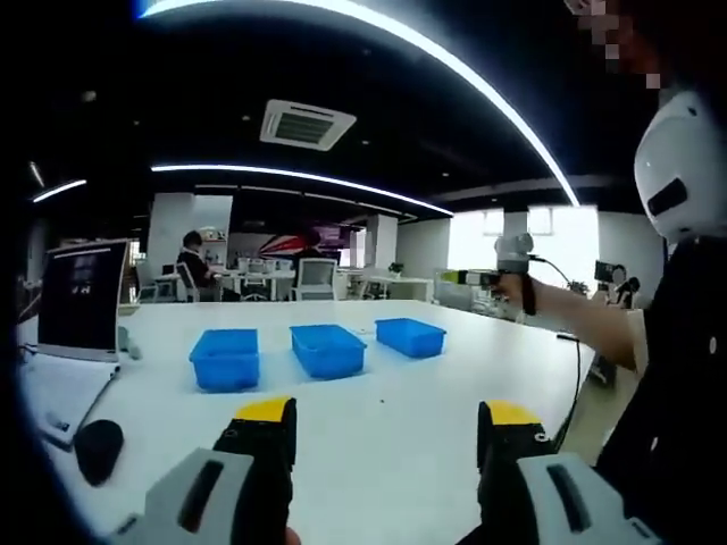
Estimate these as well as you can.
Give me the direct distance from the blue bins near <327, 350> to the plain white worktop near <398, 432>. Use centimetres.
19.3
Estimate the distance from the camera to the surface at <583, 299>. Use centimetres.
29.4
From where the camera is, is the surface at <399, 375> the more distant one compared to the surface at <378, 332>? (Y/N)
N
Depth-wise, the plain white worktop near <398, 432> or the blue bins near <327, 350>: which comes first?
plain white worktop
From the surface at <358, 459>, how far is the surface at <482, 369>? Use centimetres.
35.5
